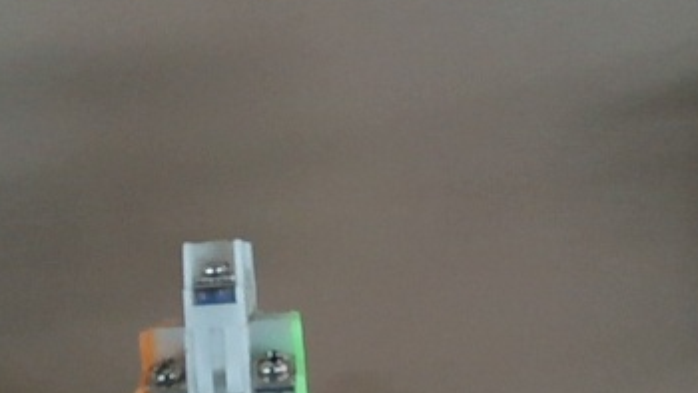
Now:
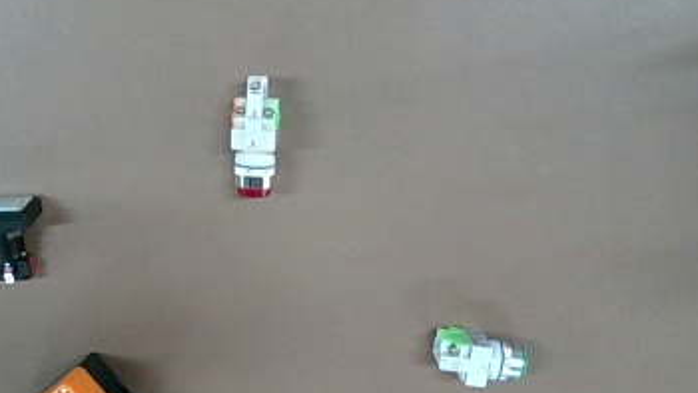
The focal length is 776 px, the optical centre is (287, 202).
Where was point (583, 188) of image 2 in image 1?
[526, 265]
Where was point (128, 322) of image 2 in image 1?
out of view
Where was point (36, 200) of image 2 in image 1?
out of view
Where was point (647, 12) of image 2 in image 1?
[607, 47]
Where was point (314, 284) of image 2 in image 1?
hidden
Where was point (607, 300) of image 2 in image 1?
[555, 391]
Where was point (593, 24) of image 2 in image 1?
[538, 64]
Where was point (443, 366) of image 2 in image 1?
out of view
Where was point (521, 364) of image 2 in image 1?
out of view
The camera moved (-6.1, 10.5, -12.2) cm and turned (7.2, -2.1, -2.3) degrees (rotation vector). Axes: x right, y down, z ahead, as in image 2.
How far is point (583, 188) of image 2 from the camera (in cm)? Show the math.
Match in image 1: (526, 265)
Lens distortion: small
Without the rotation = (526, 265) rotated by (-7.2, 2.1, 2.3) degrees = (558, 377)
Shift in y = 377 - 188 = 189 px
Pixels from centre = 377 - 202 = 175 px
Depth = (focal length · move down - pixels from centre · move ahead) / shift = (776 · 10.5 - 175 · (-12.2)) / 189 = (8148 - (-2135)) / 189 = 10283 / 189 = 54.4 cm
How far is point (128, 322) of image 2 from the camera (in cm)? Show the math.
Match in image 1: out of view, so can't triangulate
Depth ≈ 58.8 cm
